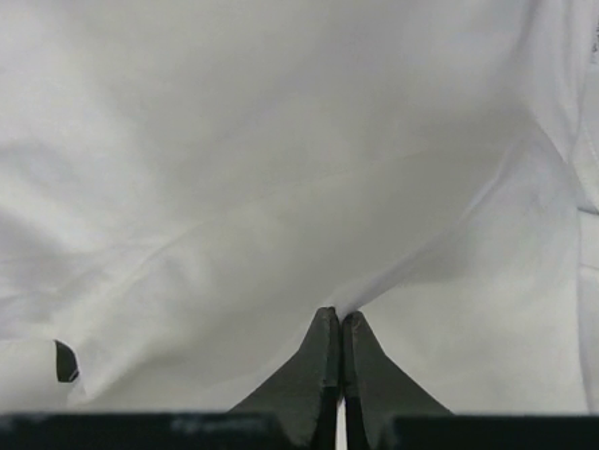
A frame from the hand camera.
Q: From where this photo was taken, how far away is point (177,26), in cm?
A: Roughly 19.8 cm.
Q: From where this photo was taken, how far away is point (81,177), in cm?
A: Roughly 21.7 cm.
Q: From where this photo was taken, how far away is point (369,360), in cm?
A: Roughly 10.3 cm.
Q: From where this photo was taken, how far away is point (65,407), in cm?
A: Roughly 25.5 cm.
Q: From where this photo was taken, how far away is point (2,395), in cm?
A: Roughly 25.6 cm.
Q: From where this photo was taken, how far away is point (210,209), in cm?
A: Roughly 21.7 cm.
